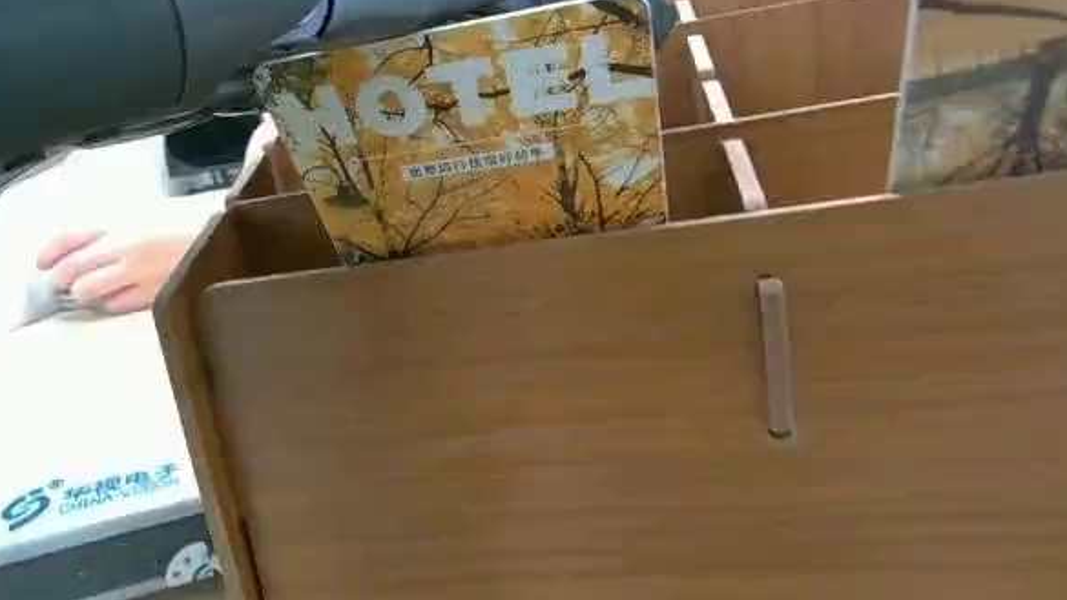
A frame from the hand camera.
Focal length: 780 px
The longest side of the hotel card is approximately 5.7 cm.
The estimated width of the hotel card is 3.5 cm.
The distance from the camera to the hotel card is 11.6 cm.
